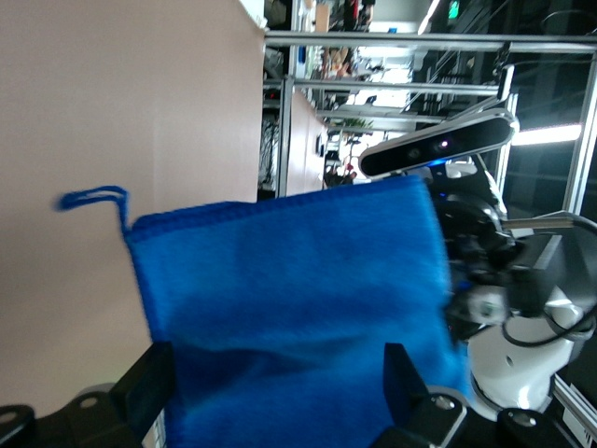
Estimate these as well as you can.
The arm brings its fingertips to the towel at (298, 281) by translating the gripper 0.9 cm to the right, 3.8 cm up and 0.2 cm forward.
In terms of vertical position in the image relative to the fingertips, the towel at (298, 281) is further up.
